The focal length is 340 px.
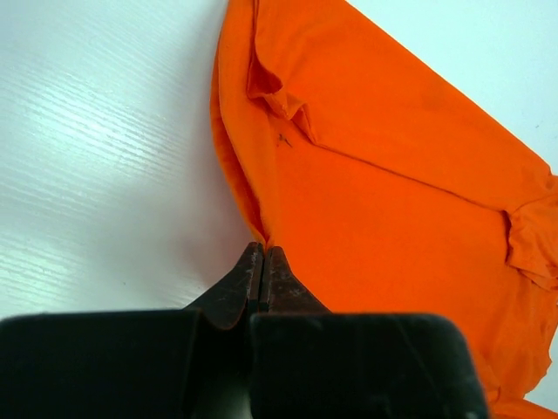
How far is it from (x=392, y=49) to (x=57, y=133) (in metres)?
0.289

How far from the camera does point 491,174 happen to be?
15.68 inches

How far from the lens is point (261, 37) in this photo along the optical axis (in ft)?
0.836

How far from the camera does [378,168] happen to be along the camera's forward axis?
32.9 centimetres

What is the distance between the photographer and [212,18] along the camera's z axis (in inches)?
10.11

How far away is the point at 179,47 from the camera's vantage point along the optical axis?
0.816ft

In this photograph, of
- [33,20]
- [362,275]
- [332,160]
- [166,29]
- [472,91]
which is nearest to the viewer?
[33,20]

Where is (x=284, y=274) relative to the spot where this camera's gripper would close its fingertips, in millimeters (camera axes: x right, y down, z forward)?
(7, 2, -43)

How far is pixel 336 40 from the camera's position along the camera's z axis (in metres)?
0.294

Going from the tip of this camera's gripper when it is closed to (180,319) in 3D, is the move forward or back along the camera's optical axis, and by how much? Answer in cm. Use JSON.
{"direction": "back", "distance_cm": 11.2}

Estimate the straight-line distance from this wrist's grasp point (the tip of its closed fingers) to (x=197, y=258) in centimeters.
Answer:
13.3

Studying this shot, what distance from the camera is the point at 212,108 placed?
10.02 inches

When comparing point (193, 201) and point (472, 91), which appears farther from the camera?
point (472, 91)

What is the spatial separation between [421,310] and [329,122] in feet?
0.760

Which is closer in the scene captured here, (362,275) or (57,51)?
(57,51)

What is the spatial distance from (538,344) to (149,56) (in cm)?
58.3

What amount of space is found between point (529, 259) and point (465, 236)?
4.88 inches

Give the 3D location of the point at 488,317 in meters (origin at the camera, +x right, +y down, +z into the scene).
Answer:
(0.263, 0.131, 0.429)

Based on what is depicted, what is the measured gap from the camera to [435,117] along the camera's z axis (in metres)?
0.351

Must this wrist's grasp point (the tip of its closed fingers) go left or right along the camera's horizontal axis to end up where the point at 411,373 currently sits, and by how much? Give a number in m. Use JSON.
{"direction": "right", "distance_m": 0.018}

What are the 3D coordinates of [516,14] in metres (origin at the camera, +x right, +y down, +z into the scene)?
(0.280, -0.238, 0.403)

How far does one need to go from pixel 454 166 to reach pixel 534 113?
16.9 centimetres

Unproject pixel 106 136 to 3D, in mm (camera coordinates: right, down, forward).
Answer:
(-120, -54, 234)

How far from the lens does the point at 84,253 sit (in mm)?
234

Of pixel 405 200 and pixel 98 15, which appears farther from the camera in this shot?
pixel 405 200

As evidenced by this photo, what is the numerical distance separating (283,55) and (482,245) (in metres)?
0.322

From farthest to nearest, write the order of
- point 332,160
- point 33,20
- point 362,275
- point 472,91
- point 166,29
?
point 472,91
point 362,275
point 332,160
point 166,29
point 33,20
